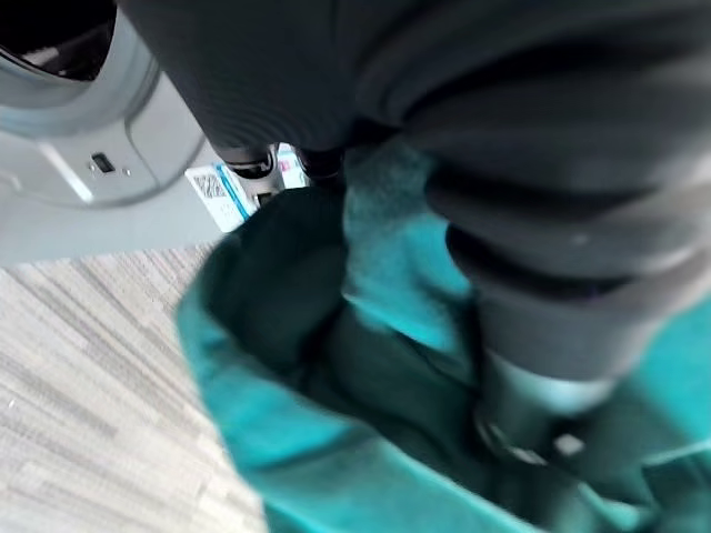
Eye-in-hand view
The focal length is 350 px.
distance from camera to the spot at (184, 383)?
about 80.8 cm
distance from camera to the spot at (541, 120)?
about 5.1 cm
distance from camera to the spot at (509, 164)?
about 6.1 cm
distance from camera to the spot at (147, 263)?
about 72.4 cm
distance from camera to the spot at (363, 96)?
about 6.8 cm
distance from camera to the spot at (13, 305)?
about 52.2 cm
